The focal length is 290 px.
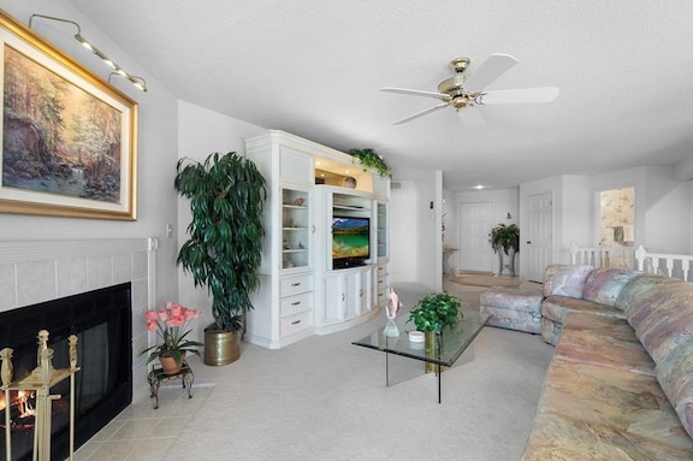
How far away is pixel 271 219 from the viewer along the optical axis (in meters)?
3.02

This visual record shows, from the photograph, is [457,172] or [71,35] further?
[457,172]

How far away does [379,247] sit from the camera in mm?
4591

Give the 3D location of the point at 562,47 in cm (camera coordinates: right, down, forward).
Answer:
(135, -114, 182)

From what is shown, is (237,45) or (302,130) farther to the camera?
(302,130)

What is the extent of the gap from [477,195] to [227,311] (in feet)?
25.2

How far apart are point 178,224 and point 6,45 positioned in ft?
5.44

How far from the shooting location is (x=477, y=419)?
5.97 feet

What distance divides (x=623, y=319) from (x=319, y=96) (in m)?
3.19

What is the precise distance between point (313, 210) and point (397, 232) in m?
3.66

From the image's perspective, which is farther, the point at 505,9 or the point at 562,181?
the point at 562,181

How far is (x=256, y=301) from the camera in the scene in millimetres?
3107

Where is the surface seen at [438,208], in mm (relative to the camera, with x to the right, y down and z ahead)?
(1804, -418, 5730)

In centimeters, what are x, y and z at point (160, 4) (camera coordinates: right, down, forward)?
(-97, -118, 157)

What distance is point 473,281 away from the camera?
271 inches

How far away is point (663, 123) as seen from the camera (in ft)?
10.1

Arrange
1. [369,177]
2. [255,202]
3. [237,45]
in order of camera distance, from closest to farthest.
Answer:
[237,45] < [255,202] < [369,177]

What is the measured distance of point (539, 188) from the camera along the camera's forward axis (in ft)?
21.4

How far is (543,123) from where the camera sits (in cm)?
315

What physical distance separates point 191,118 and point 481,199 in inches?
302

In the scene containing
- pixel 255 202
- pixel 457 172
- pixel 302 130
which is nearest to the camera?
pixel 255 202

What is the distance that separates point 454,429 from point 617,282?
235 centimetres

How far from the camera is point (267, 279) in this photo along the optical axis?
3038 millimetres
